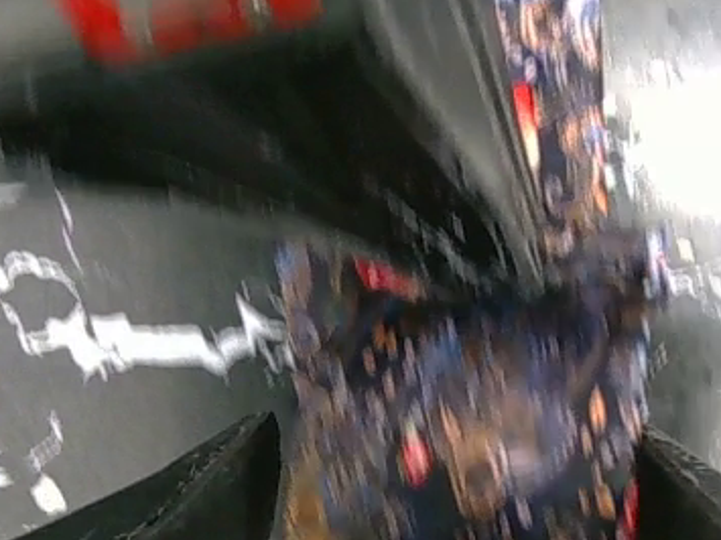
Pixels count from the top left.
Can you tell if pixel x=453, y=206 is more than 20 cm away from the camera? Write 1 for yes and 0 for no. 0
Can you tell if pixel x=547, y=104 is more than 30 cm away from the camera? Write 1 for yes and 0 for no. 0
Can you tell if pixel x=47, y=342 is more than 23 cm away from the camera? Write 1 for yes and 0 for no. 0
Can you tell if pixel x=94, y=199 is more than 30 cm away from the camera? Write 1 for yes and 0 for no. 0
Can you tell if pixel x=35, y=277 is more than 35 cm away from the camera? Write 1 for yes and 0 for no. 0
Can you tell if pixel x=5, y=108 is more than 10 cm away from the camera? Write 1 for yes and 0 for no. 0
